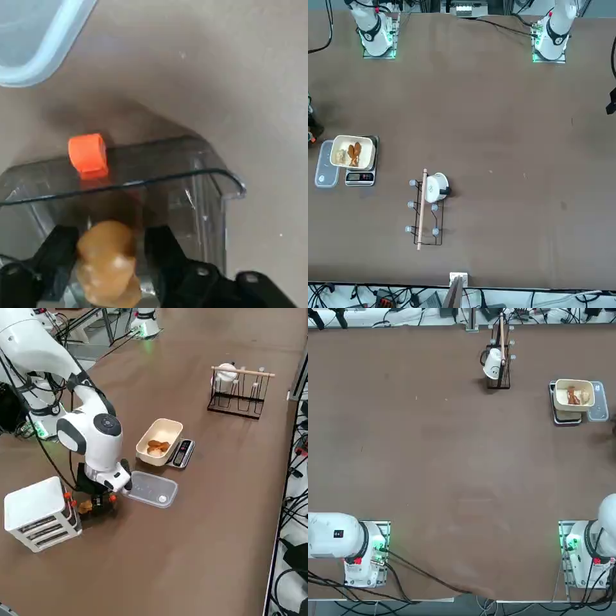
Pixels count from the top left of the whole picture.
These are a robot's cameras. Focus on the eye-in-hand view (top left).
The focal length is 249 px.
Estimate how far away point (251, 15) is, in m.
0.107
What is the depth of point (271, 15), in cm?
10.7
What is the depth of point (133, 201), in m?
0.163
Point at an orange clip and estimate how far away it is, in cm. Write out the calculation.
Location: (87, 155)
Edges: (85, 134), (90, 179)
Apparent size = √((90 − 85)² + (179 − 134)²) = 45 px
Real size ≈ 2.2 cm
Distance from the camera = focal length × real size ÷ apparent size = 249 × 2.2 ÷ 45 = 12.2 cm
